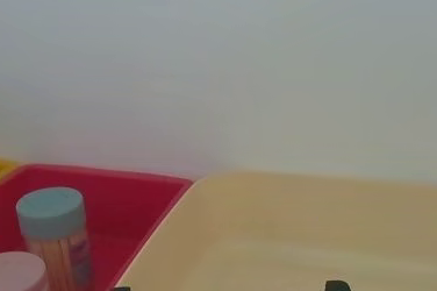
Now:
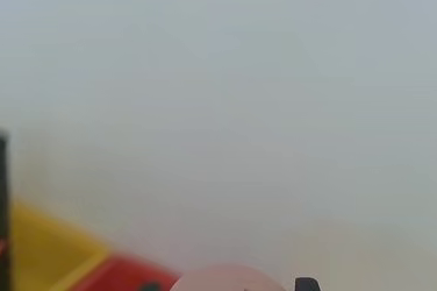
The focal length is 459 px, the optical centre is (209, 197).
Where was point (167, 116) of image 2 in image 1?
[35, 25]
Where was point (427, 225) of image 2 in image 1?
[250, 43]
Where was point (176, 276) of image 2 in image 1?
[80, 166]
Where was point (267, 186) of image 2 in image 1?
[129, 57]
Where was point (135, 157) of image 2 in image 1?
[20, 73]
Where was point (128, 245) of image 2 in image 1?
[37, 159]
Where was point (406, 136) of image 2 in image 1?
out of view
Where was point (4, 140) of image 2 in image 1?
out of view
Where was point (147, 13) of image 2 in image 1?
out of view
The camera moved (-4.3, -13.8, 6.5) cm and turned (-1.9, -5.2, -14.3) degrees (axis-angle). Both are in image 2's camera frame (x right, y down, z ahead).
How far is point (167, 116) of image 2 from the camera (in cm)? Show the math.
Same point in image 1: (35, 25)
Lens distortion: small
Without the rotation = (35, 25) rotated by (1.9, 5.2, 14.3) degrees = (127, -20)
Parallax in y = -20 - 116 = -136 px
Pixels from centre = -20 - 197 = -217 px
Depth = (focal length * move down - pixels from centre * move ahead) / parallax = (459 * (-13.8) - (-217) * 6.5) / (-136) = (-6334.2 - (-1410.5)) / (-136) = -4923.7 / (-136) = 36.2 cm
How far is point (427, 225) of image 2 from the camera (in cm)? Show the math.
Same point in image 1: (250, 43)
Lens distortion: small
Without the rotation = (250, 43) rotated by (1.9, 5.2, 14.3) degrees = (333, 44)
Parallax in y = 44 - 225 = -181 px
Pixels from centre = 44 - 197 = -153 px
Depth = (focal length * move down - pixels from centre * move ahead) / parallax = (459 * (-13.8) - (-153) * 6.5) / (-181) = (-6334.2 - (-994.5)) / (-181) = -5339.7 / (-181) = 29.5 cm
